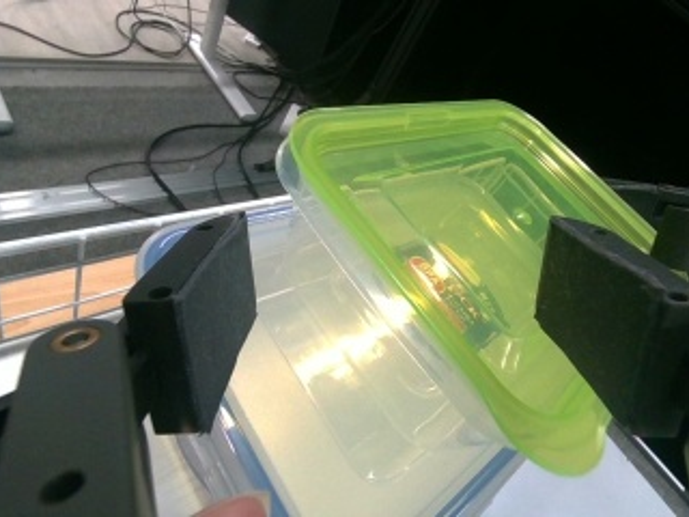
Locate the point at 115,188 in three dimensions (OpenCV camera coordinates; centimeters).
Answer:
(-63.7, -19.5, 132.9)

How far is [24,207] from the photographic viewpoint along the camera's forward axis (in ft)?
3.86

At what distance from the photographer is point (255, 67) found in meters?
1.99

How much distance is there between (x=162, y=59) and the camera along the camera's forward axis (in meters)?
1.80

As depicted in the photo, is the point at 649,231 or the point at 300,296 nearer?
the point at 300,296

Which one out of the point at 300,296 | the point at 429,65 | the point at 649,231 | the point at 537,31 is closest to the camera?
the point at 300,296

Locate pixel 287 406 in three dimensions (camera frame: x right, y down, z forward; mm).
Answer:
(-16, 43, 136)

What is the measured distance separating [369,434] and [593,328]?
0.08 meters

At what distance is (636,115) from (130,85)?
1.55 metres

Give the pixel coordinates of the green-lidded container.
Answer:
(448, 240)

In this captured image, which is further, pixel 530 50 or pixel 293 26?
pixel 293 26

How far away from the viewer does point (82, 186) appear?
1286mm

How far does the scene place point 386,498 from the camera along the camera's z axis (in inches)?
5.18

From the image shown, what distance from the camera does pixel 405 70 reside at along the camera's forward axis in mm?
1545

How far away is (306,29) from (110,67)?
2.295 feet

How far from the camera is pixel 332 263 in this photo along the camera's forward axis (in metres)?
0.18

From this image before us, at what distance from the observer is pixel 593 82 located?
114.3 centimetres

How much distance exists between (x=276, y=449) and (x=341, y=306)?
0.06 m
